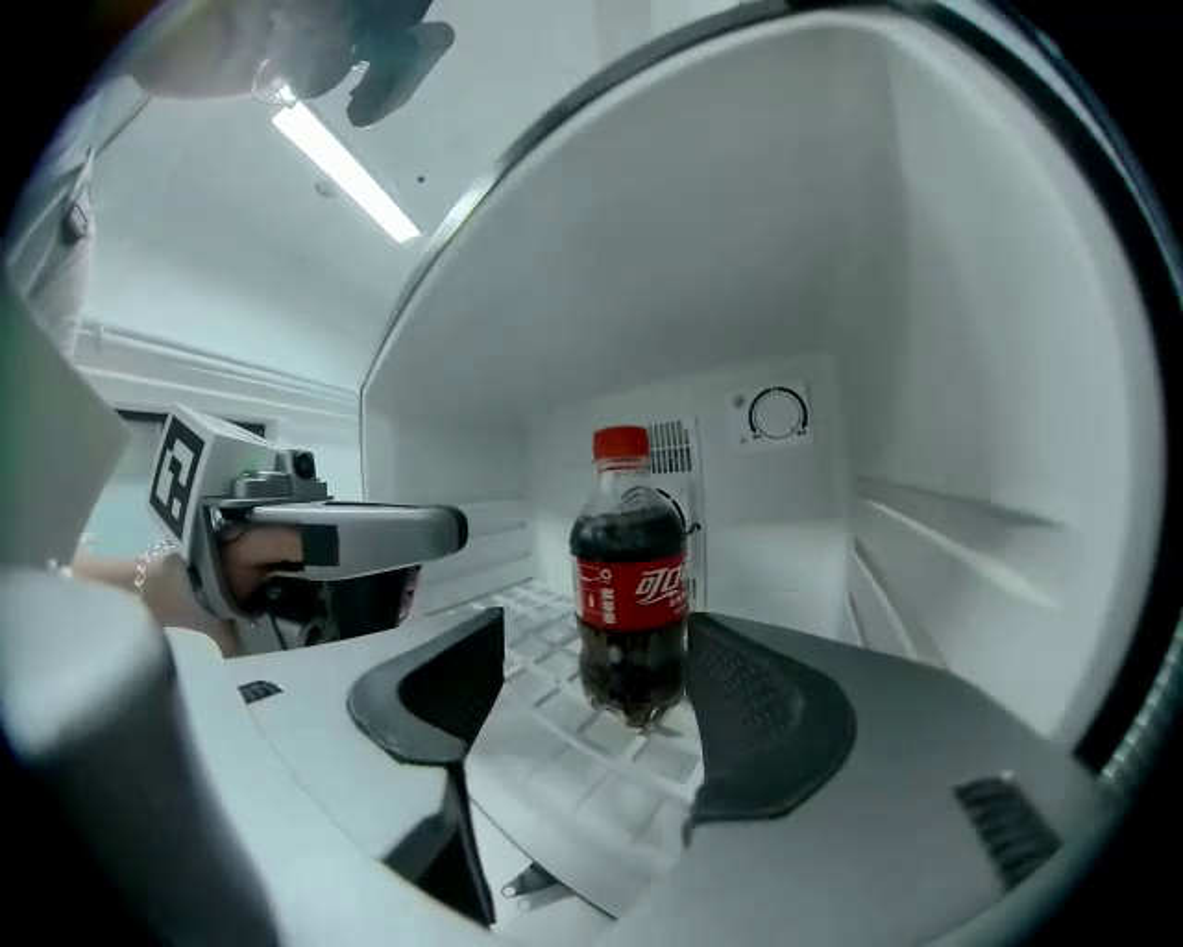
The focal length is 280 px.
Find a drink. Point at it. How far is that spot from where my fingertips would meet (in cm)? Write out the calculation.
Where the fingertips would meet: at (576, 603), depth ≈ 10.7 cm
Drink: at (625, 537), depth ≈ 9.7 cm
Ahead = object depth - fingertip depth = 9.7 - 10.7 = -1.0 cm
Right of the fingertips ≈ 1.8 cm
Down from the fingertips ≈ -3.0 cm
Distance = sqrt(ahead^2 + right^2 + down^2) = sqrt((-1.0)^2 + 1.8^2 + (-3.0)^2) = 3.6 cm
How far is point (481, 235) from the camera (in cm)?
9.0
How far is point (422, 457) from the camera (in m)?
0.273
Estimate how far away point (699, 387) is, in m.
0.238
